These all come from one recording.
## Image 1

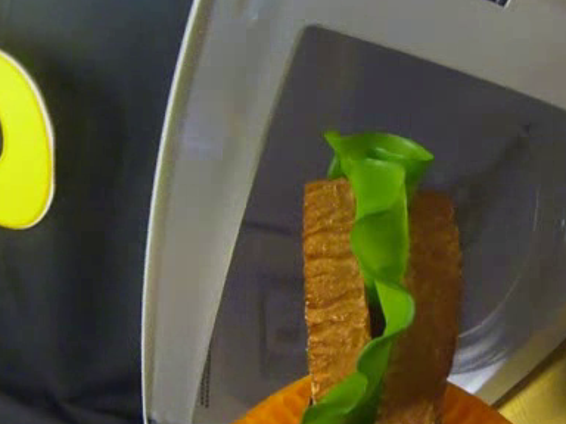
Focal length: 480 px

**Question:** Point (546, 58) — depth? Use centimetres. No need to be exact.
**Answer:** about 12 cm

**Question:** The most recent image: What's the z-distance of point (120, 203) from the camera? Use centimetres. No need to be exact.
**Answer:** about 58 cm

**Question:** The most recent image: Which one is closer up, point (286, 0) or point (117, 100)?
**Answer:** point (286, 0)

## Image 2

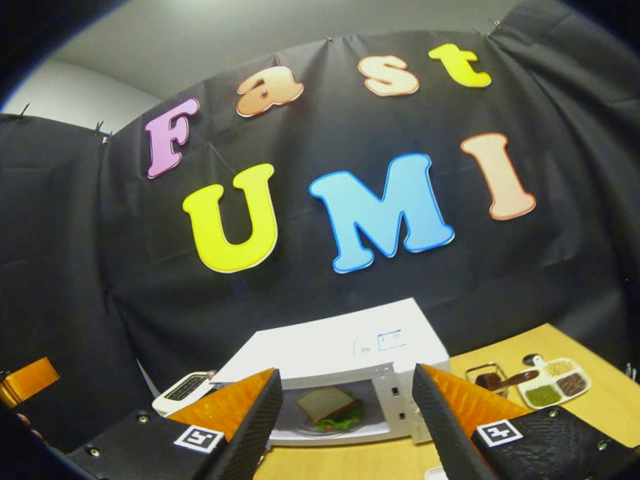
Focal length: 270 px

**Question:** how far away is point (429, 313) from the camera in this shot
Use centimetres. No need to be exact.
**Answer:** about 66 cm

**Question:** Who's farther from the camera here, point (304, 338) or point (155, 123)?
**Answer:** point (155, 123)

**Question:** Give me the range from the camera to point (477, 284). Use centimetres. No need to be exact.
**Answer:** about 64 cm

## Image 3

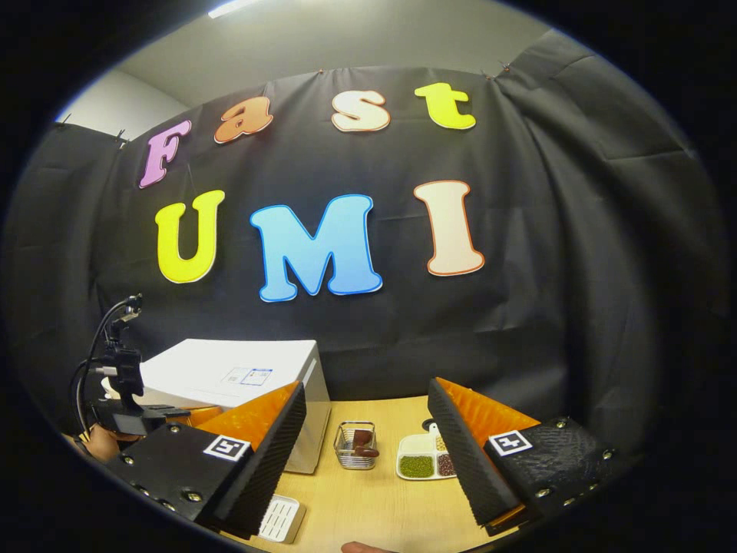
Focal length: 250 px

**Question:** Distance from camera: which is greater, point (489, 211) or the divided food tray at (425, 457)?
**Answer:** point (489, 211)

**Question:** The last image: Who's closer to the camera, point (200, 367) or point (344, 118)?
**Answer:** point (200, 367)

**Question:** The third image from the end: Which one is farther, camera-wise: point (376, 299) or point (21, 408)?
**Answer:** point (21, 408)

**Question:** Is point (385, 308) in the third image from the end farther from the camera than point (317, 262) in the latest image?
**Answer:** nope

